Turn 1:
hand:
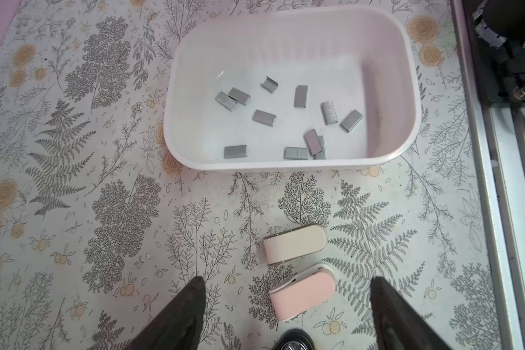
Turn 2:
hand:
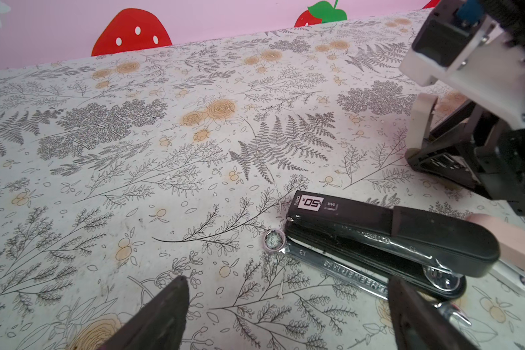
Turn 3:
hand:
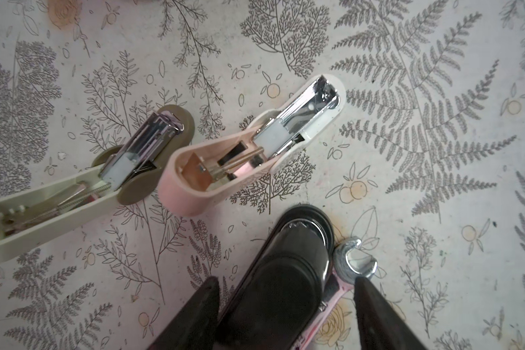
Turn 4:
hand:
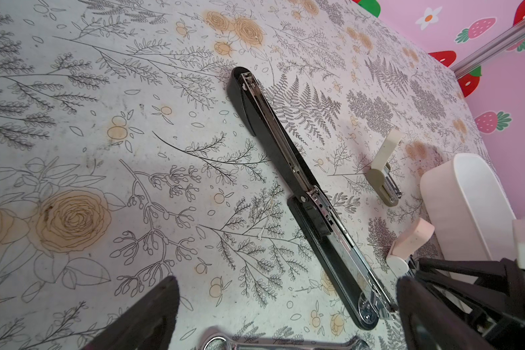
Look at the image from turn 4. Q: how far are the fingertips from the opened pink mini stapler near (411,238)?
Roughly 208 millimeters.
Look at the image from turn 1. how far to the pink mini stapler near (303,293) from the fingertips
Approximately 123 millimeters.
